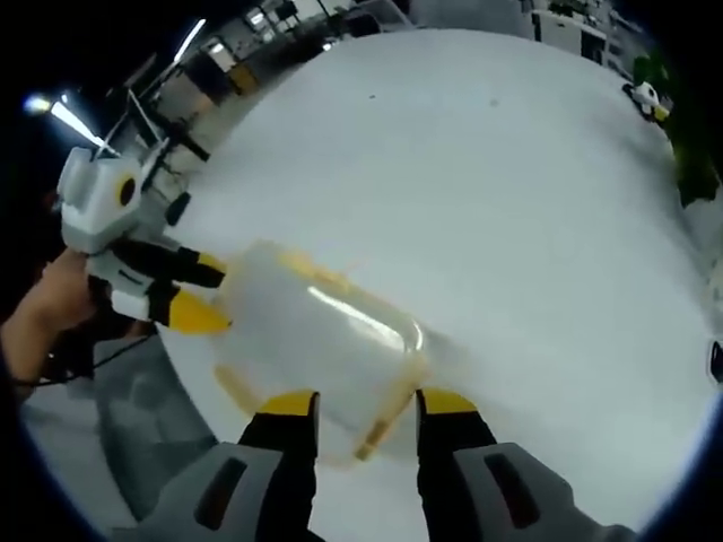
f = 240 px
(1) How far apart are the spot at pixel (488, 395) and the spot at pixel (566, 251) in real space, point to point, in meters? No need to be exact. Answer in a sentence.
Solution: Measured in 3D, the distance from the spot at pixel (488, 395) to the spot at pixel (566, 251) is 0.15 meters.
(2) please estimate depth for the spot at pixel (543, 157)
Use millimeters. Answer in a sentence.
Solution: From where the picture was taken, the spot at pixel (543, 157) is about 195 millimeters away.
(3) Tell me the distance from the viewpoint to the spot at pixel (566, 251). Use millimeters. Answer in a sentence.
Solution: The spot at pixel (566, 251) sits 161 millimeters from the camera.
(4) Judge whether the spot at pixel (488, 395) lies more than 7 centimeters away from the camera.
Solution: Yes.
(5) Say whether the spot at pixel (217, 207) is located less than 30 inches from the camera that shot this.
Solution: Yes.
